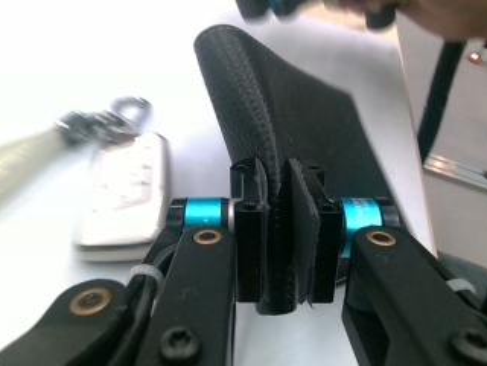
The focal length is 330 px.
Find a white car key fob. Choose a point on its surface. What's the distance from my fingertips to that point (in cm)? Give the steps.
Where the fingertips would meet: pixel (273, 205), depth: about 11.4 cm
White car key fob: pixel (117, 227), depth: about 13.8 cm
Forward = object depth - fingertip depth = 13.8 - 11.4 = 2.4 cm
Right of the fingertips: about -6.3 cm
Down from the fingertips: about 1.1 cm
Distance = sqrt(forward^2 + right^2 + down^2) = sqrt(2.4^2 + (-6.3)^2 + 1.1^2) = 6.8 cm
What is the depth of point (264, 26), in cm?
28.3
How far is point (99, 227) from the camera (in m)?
0.137
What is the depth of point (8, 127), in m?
0.180
